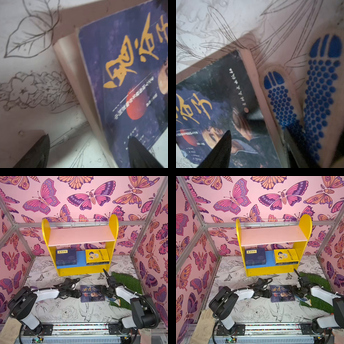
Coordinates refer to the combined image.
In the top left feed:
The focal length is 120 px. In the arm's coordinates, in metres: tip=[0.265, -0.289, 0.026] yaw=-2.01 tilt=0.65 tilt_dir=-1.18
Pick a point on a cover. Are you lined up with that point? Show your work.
Cover: at (134, 83)
Where the gripper would land if it went straight down: (78, 134)
Offset right in the picture ≈ 0.050 m
Offset up in the picture ≈ 0.044 m
Picture right, in the arm's axes = (cos(yaw), sin(yaw)) = (cos(-2.01), sin(-2.01)) = (-0.425, -0.905)
Picture up, in the arm's axes = (-sin(yaw), cos(yaw)) = (0.905, -0.425)
Move = offset right × picture right + offset up × picture up = 0.050 × (-0.425, -0.905) + 0.044 × (0.905, -0.425) = (0.019, -0.064) m
Goal = tip + move = (0.265, -0.289) + (0.019, -0.064) = (0.284, -0.353) m
Distance to move = √(0.019² + (-0.064)²) = 0.067 m
Lined up (within 0.02 m)? 0.067 ≥ 0.02, so no
